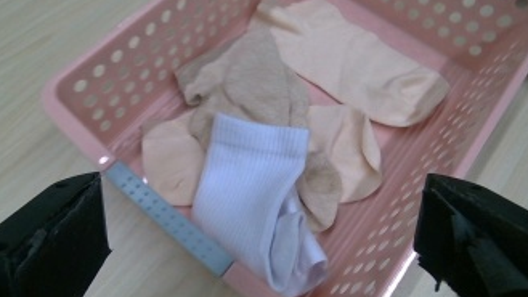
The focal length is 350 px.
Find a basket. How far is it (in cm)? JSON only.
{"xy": [471, 24], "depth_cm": 28.4}
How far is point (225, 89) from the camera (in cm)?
26.7
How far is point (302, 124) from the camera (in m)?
0.27
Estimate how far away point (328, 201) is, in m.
0.25
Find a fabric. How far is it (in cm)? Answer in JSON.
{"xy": [334, 53], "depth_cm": 31.0}
